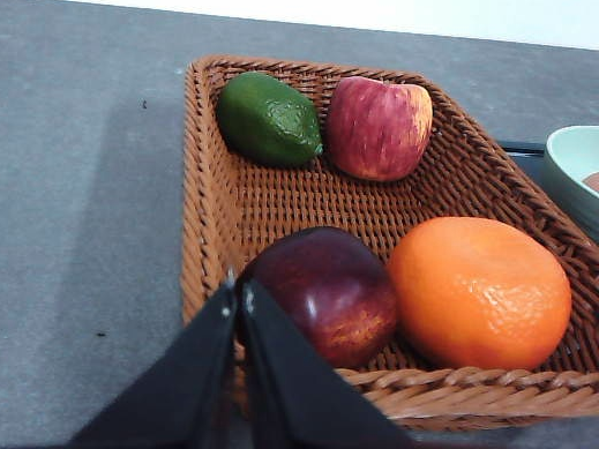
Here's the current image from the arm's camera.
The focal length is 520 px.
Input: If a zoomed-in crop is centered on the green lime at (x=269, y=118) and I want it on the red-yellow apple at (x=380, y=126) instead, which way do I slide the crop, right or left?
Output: right
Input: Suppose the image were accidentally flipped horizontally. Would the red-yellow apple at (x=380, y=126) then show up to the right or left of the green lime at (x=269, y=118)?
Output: left
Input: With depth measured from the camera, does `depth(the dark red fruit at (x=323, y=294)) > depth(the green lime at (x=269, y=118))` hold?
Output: no
